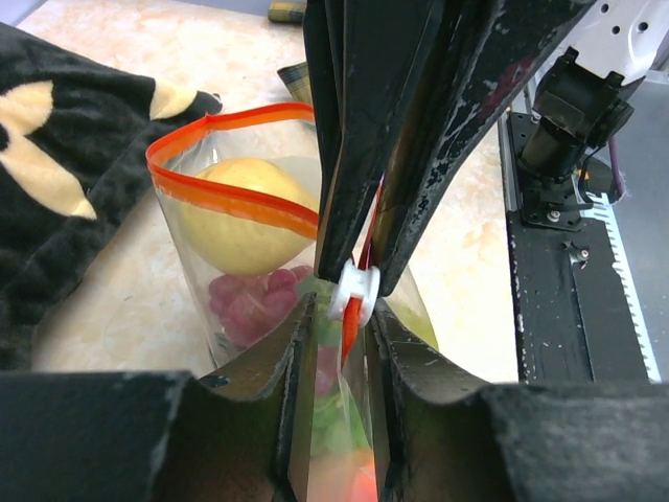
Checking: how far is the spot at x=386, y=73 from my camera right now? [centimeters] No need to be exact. 7 centimetres from the camera.
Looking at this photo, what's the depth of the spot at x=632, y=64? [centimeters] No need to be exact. That's 36 centimetres.
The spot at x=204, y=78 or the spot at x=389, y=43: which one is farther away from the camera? Probably the spot at x=204, y=78.
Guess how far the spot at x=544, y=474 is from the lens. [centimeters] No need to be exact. 3 centimetres, roughly.
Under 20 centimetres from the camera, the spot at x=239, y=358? Yes.
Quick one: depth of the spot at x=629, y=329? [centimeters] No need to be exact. The depth is 39 centimetres.
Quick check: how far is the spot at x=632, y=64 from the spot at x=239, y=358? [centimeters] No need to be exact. About 43 centimetres apart.
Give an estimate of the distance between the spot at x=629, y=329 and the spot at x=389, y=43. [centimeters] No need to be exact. Around 44 centimetres.
